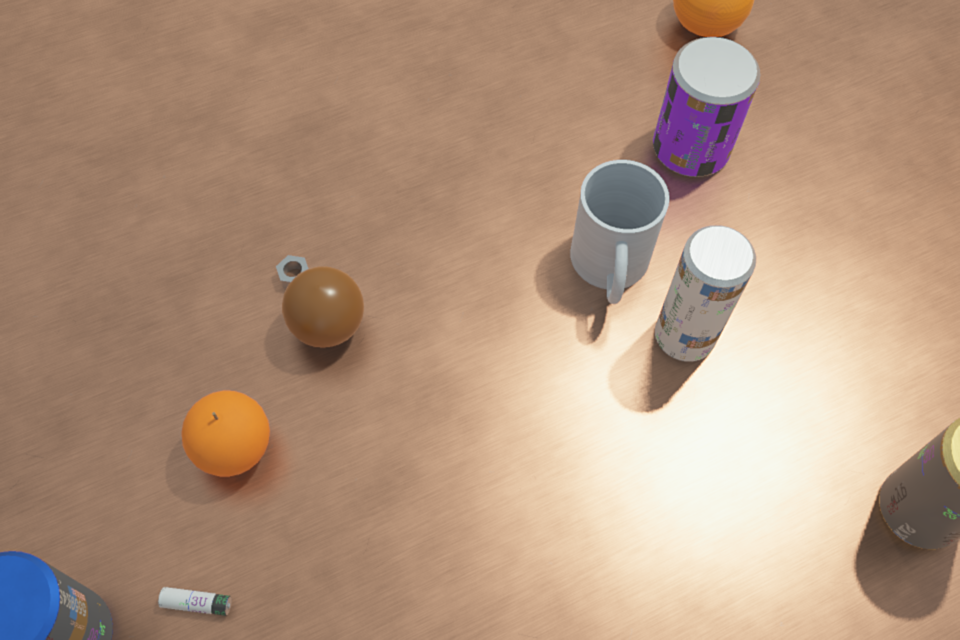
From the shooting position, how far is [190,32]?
0.971m

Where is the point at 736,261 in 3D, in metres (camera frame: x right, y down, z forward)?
(0.186, -0.042, 0.695)

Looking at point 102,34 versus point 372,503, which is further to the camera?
point 102,34

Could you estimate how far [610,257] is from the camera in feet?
2.596

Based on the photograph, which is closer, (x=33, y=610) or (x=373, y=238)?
(x=33, y=610)

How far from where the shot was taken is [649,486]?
754mm

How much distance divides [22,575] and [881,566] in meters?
0.608

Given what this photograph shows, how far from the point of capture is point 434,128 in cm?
91.7

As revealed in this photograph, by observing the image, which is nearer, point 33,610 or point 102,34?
point 33,610

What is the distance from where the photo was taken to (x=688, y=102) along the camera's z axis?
0.811m

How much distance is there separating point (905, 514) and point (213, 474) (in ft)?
1.700

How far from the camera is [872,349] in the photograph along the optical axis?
0.812m

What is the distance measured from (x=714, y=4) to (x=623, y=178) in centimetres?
23.8

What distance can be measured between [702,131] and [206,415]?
476 millimetres

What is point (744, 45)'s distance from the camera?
97.0 cm

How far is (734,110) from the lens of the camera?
810mm

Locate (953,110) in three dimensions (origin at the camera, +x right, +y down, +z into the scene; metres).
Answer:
(0.461, -0.204, 0.933)
